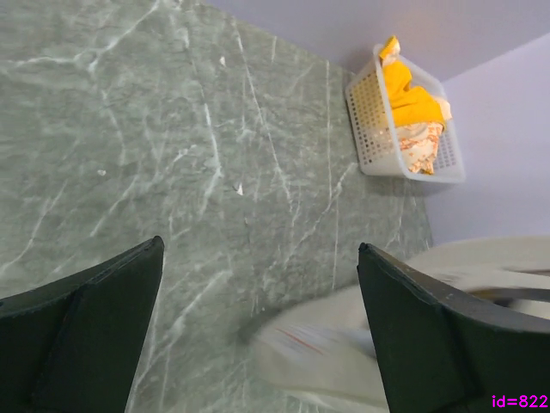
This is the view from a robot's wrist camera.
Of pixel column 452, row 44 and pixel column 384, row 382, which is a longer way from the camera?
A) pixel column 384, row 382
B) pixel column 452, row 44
B)
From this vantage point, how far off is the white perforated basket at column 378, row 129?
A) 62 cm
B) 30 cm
A)
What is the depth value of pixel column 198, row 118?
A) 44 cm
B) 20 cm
A)
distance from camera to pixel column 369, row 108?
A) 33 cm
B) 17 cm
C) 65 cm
C)
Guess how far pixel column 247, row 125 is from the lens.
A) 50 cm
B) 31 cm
A)
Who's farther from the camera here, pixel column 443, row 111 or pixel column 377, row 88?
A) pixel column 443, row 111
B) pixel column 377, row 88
A)
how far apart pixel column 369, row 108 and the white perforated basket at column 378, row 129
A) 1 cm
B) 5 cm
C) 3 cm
B)
